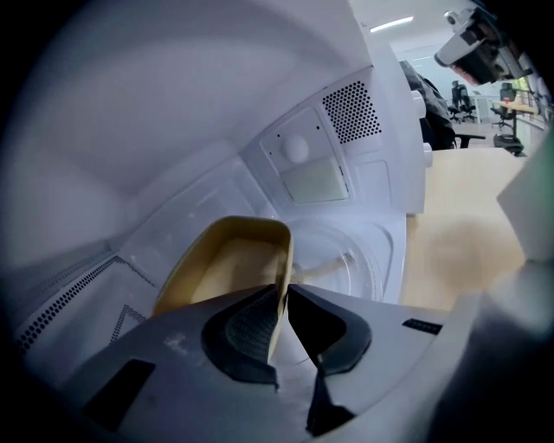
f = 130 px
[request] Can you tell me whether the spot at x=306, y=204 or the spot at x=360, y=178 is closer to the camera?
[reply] the spot at x=360, y=178
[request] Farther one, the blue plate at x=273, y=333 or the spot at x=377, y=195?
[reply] I'd need a view that shows the blue plate, and this one doesn't.
